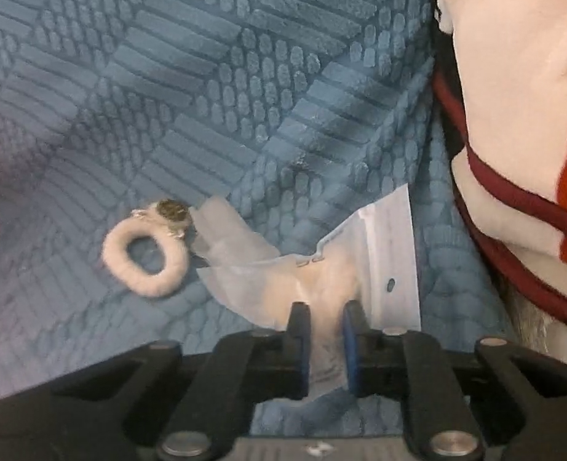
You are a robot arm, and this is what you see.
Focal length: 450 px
What's the distance from my viewpoint to the spot at <278, 250>, in cm? -> 25.4 centimeters
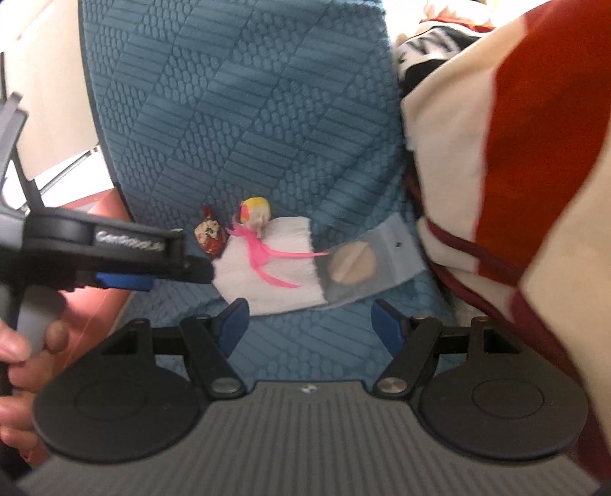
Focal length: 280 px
What's the distance from my viewpoint to the spot at <350, 102>, in cm? -> 25.6 centimeters
